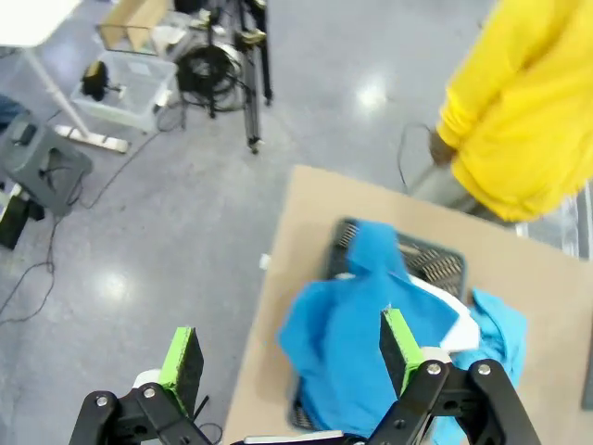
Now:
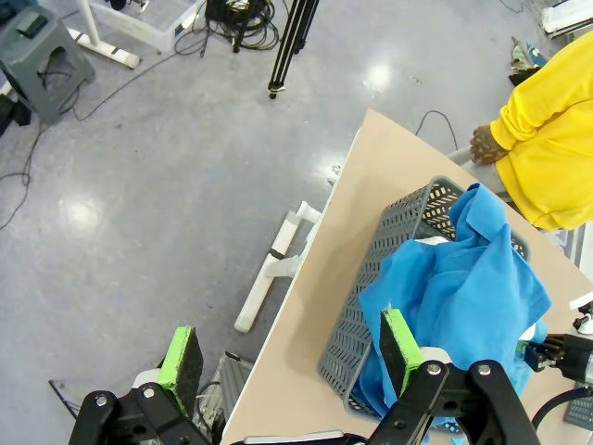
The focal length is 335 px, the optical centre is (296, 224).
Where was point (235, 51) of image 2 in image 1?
[212, 117]
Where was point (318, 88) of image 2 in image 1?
[296, 133]
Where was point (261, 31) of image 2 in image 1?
[232, 92]
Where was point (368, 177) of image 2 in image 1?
[303, 226]
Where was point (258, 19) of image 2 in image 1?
[227, 81]
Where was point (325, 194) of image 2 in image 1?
hidden
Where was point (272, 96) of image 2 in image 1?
[255, 152]
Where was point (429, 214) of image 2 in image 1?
hidden
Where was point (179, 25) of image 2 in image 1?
[154, 104]
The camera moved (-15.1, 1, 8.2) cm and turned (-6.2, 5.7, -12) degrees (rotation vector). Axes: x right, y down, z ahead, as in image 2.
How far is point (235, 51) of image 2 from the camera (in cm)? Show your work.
Same point in image 1: (212, 117)
Lens distortion: too large to triangulate
Estimated depth ≈ 141.4 cm
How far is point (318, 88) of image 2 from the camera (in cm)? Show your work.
Same point in image 1: (296, 133)
Lens distortion: too large to triangulate
Estimated depth ≈ 150.3 cm
